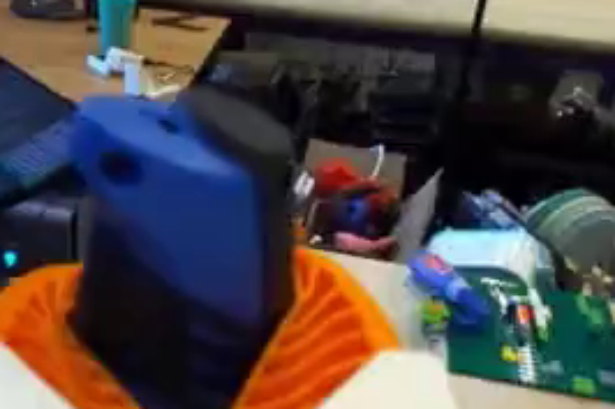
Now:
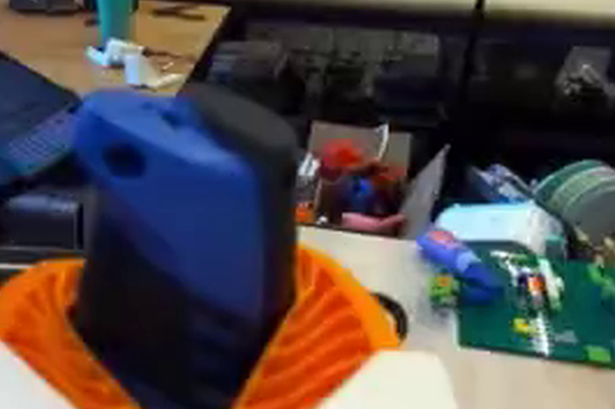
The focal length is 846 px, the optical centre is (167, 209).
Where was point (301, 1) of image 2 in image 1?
[301, 15]
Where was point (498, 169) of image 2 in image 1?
[490, 195]
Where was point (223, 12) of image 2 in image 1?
[222, 24]
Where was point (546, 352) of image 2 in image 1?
[533, 381]
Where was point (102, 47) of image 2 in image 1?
[103, 55]
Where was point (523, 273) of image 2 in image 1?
[512, 302]
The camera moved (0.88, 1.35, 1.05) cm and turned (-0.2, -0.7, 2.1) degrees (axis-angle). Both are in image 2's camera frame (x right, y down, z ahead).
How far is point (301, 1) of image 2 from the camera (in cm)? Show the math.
In image 1: (301, 15)
Lens distortion: small
Corrected for the turn = (301, 15) rotated by (0.2, 0.7, -2.1) degrees = (304, 7)
Shift in y = 7 - 1 = 6 px, too small to triangulate
Depth by eye ≈ 212.2 cm
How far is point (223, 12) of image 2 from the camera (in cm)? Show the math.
In image 1: (222, 24)
Lens distortion: small
Corrected for the turn = (222, 24) rotated by (0.2, 0.7, -2.1) degrees = (226, 19)
Shift in y = 19 - 12 = 7 px, too small to triangulate
Depth by eye ≈ 192.5 cm
